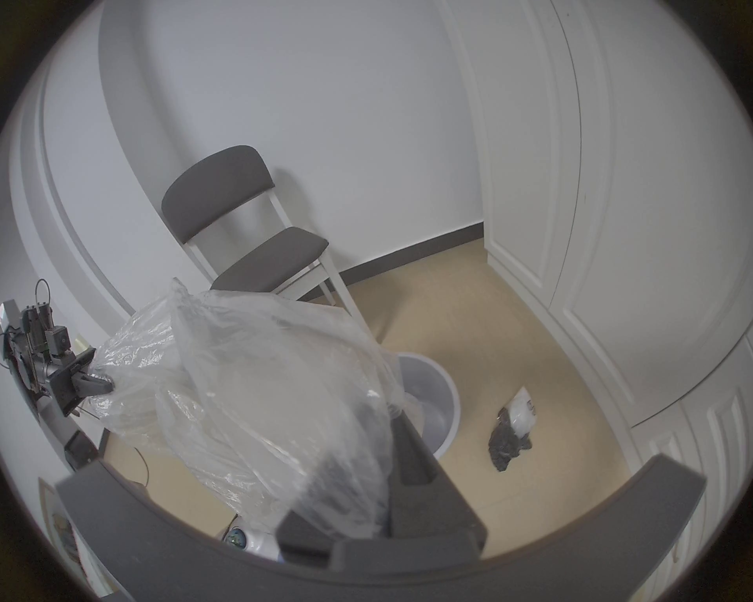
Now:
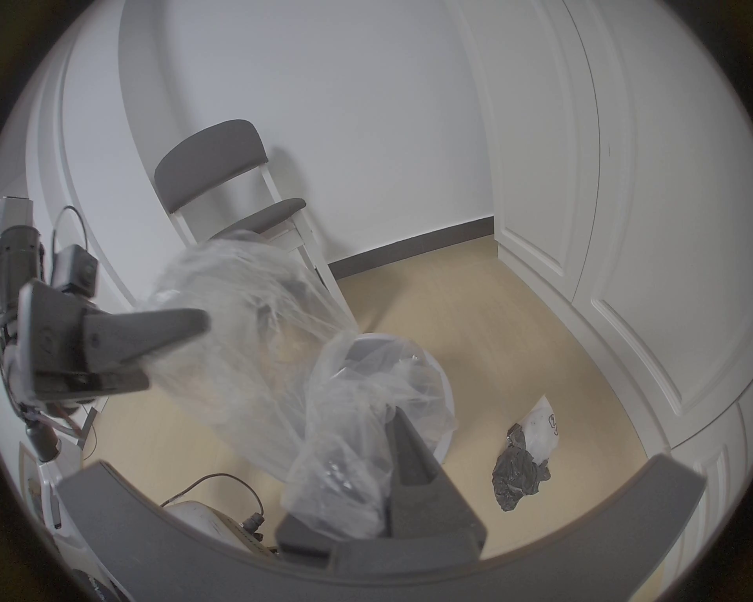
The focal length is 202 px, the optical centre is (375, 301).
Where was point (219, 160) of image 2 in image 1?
[227, 189]
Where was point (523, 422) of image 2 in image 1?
[508, 406]
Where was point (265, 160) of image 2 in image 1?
[271, 185]
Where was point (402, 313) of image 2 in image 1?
[407, 319]
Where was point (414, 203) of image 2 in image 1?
[411, 215]
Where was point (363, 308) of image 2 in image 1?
[374, 314]
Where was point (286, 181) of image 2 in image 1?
[292, 203]
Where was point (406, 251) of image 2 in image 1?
[405, 258]
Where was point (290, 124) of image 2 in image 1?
[291, 146]
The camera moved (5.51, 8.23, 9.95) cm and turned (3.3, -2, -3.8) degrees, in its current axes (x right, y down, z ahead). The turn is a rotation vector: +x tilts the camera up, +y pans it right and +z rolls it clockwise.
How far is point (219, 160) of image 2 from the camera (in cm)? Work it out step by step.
In image 1: (227, 189)
Lens distortion: too large to triangulate
Estimated depth ≈ 46.7 cm
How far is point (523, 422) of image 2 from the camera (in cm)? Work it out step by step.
In image 1: (508, 406)
Lens distortion: too large to triangulate
Estimated depth ≈ 27.0 cm
